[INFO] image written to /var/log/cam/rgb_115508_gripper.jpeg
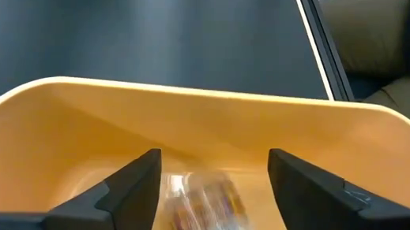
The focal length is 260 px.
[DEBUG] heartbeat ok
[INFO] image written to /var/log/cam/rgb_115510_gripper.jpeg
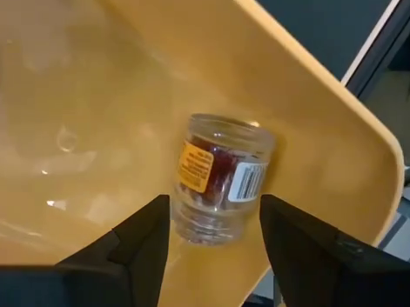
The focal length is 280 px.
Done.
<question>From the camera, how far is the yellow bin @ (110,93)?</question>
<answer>It's 5.2 inches away.</answer>
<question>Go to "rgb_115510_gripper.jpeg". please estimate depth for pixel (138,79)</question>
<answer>The camera is 5.3 inches from pixel (138,79).</answer>
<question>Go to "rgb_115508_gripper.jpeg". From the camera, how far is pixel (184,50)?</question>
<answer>Around 8.4 inches.</answer>
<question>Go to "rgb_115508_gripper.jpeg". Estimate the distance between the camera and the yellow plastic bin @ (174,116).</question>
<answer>It's about 5.0 inches away.</answer>
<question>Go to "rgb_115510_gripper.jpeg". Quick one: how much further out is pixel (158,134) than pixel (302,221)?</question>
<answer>It's 2.6 inches farther away.</answer>
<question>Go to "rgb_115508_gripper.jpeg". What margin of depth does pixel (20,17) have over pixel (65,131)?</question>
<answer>The gap is 2.7 inches.</answer>
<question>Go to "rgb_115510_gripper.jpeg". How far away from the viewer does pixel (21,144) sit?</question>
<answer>I'd estimate 5.0 inches.</answer>
